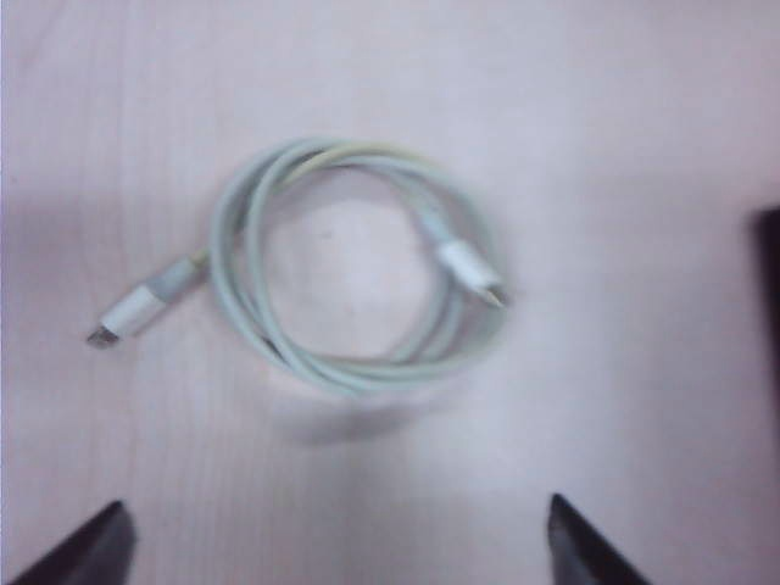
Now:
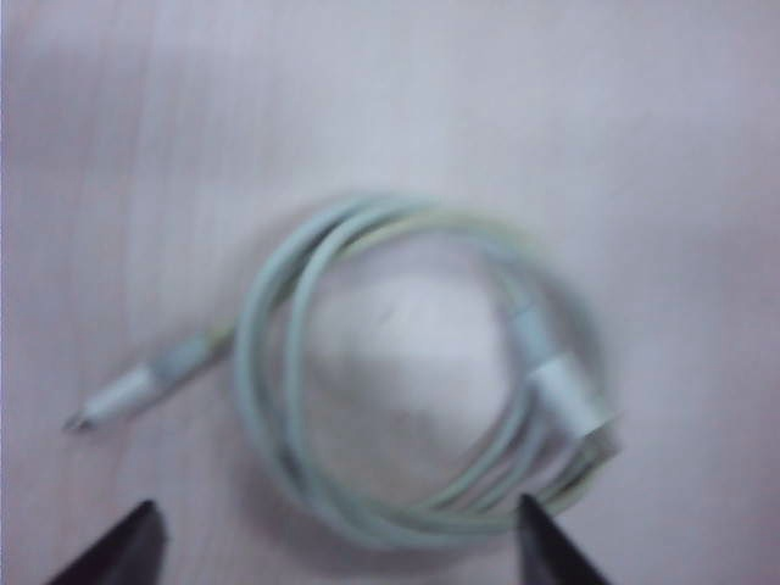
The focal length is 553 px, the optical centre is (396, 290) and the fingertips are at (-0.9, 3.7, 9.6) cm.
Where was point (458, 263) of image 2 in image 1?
[374, 191]
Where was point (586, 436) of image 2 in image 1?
[486, 291]
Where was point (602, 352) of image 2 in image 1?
[488, 233]
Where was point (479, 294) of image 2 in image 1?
[395, 213]
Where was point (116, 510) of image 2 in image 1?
[133, 412]
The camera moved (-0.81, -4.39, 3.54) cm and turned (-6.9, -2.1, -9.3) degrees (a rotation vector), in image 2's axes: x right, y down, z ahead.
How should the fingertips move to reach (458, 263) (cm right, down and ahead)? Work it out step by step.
Match in image 1: (374, 191)
Lens distortion: small
With the camera's turn undone = (374, 191) rotated by (6.9, 2.1, 9.3) degrees = (416, 120)
Shift in y = 120 - 263 = -143 px
Pixels from centre = 120 - 290 = -170 px
Depth = (focal length * move down - pixels from centre * move ahead) / shift = (553 * (-4.39) - (-170) * 3.54) / (-143) = (-2427.67 - (-601.8)) / (-143) = -1825.87 / (-143) = 12.8 cm
Right of the camera = (x - centre x) * depth / focal length = (458 - 396) * 12.8 / 553 = 1.4 cm
Down from the camera = (y - centre y) * depth / focal length = (263 - 290) * 12.8 / 553 = -0.6 cm
Offset = (right, down, depth) - fingertips = (1.4, -0.6, 12.8) - (-0.9, 3.7, 9.6) = (2.3, -4.3, 3.2) cm
Between the fingers? no
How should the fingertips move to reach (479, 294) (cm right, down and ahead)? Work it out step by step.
Match in image 1: (395, 213)
Lens distortion: small
With the camera's turn undone = (395, 213) rotated by (6.9, 2.1, 9.3) degrees = (434, 146)
Shift in y = 146 - 294 = -148 px
Pixels from centre = 146 - 290 = -144 px
Depth = (focal length * move down - pixels from centre * move ahead) / shift = (553 * (-4.39) - (-144) * 3.54) / (-148) = (-2427.67 - (-509.76)) / (-148) = -1917.91 / (-148) = 13.0 cm
Right of the camera = (x - centre x) * depth / focal length = (479 - 396) * 13.0 / 553 = 2.0 cm
Down from the camera = (y - centre y) * depth / focal length = (294 - 290) * 13.0 / 553 = 0.1 cm
Offset = (right, down, depth) - fingertips = (2.0, 0.1, 13.0) - (-0.9, 3.7, 9.6) = (2.9, -3.6, 3.4) cm
Between the fingers? no
